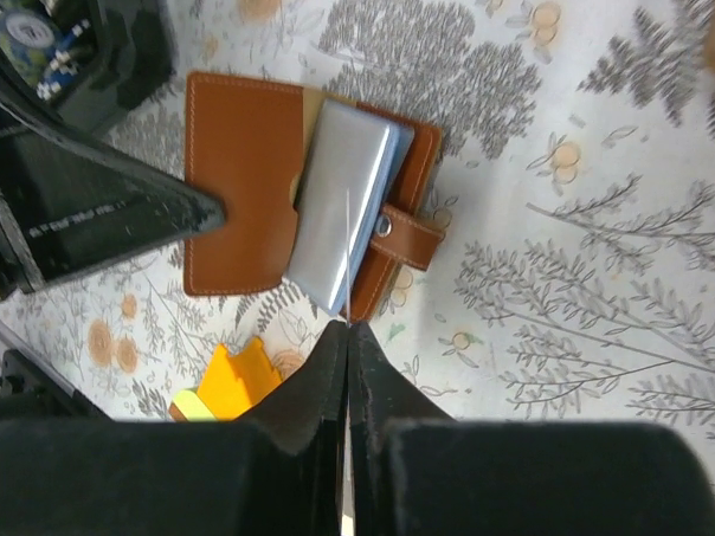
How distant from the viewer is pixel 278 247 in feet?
0.86

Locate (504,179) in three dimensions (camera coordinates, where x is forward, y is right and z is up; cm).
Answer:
(22.7, 6.5, 3.9)

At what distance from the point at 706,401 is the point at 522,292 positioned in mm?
77

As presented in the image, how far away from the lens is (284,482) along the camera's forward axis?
0.04 m

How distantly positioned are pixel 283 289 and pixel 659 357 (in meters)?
0.20

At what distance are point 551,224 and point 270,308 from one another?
0.17m

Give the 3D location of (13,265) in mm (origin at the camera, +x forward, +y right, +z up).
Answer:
(200, -136, 1)

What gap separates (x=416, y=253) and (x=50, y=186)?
0.15 metres

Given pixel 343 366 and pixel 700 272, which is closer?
pixel 343 366

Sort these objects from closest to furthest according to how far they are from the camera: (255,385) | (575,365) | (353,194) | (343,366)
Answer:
(343,366), (575,365), (353,194), (255,385)

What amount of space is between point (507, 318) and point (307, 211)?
109 mm

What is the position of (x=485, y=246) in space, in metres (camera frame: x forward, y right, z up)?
(0.233, 0.058, 0.010)

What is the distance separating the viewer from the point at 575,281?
211mm

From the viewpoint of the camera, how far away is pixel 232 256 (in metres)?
0.25

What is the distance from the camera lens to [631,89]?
0.20 meters

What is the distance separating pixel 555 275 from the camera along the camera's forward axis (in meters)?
0.22

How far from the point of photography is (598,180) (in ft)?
0.67

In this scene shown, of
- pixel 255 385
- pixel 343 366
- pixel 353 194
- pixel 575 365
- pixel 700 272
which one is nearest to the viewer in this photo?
pixel 343 366

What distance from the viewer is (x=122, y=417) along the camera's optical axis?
0.41 m

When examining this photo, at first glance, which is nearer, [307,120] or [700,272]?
[700,272]

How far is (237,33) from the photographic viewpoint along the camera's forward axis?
32.1 centimetres

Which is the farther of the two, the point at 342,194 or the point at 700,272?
the point at 342,194

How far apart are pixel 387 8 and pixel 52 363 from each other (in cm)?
43.4
